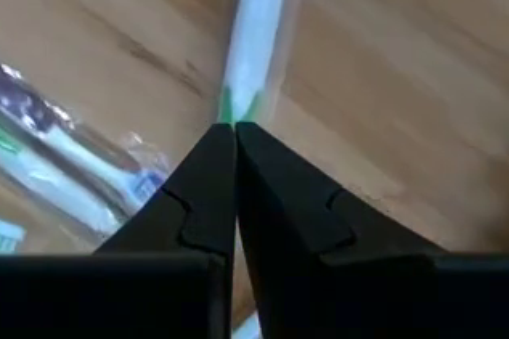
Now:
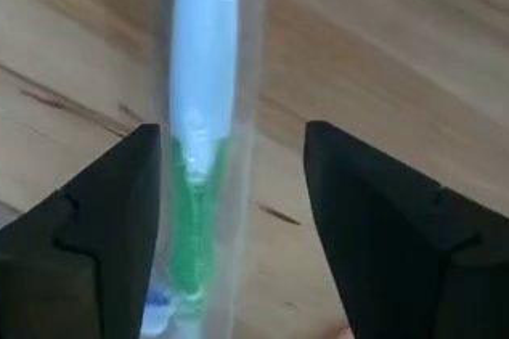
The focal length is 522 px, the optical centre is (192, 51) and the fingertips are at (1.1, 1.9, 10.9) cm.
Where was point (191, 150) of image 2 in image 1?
[237, 96]
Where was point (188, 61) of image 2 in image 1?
[243, 39]
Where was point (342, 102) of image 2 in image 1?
[339, 75]
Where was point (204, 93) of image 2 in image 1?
[251, 63]
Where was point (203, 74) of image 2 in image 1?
[254, 45]
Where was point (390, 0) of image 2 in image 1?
[378, 11]
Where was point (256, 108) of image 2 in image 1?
[282, 74]
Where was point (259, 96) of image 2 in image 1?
[286, 66]
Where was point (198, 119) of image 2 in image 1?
[244, 79]
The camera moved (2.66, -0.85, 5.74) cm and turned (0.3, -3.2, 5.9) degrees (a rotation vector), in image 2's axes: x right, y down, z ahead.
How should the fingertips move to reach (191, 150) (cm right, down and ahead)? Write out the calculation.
Match in image 1: (237, 96)
Lens distortion: small
Without the rotation = (237, 96) rotated by (-0.3, 3.2, -5.9) degrees = (271, 93)
Parallax in x = 271 - 191 = 80 px
Pixels from centre = 271 - 192 = 79 px
Depth = (focal length * move right - pixels from centre * move ahead) / parallax = (522 * 2.66 - 79 * 5.74) / 80 = (1388.52 - 453.46) / 80 = 935.06 / 80 = 11.7 cm
Right of the camera = (x - centre x) * depth / focal length = (191 - 192) * 11.7 / 522 = 0.0 cm
Down from the camera = (y - centre y) * depth / focal length = (150 - 51) * 11.7 / 522 = 2.2 cm
From the fingertips = (right, down, depth) - fingertips = (0.0, 2.2, 11.7) - (1.1, 1.9, 10.9) = (-1.1, 0.3, 0.8) cm
Would the fingertips close on that exact spot? maybe
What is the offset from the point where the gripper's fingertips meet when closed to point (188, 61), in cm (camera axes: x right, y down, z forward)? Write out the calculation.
Match in image 1: (243, 39)
Lens distortion: small
Without the rotation = (243, 39) rotated by (-0.3, 3.2, -5.9) degrees = (271, 35)
Parallax in x = 271 - 188 = 83 px
Pixels from centre = 271 - 192 = 79 px
Depth = (focal length * move right - pixels from centre * move ahead) / parallax = (522 * 2.66 - 79 * 5.74) / 83 = (1388.52 - 453.46) / 83 = 935.06 / 83 = 11.3 cm
Right of the camera = (x - centre x) * depth / focal length = (188 - 192) * 11.3 / 522 = -0.1 cm
Down from the camera = (y - centre y) * depth / focal length = (61 - 51) * 11.3 / 522 = 0.2 cm
From the fingertips = (right, down, depth) - fingertips = (-0.1, 0.2, 11.3) - (1.1, 1.9, 10.9) = (-1.2, -1.7, 0.4) cm
Would the fingertips close on that exact spot? maybe
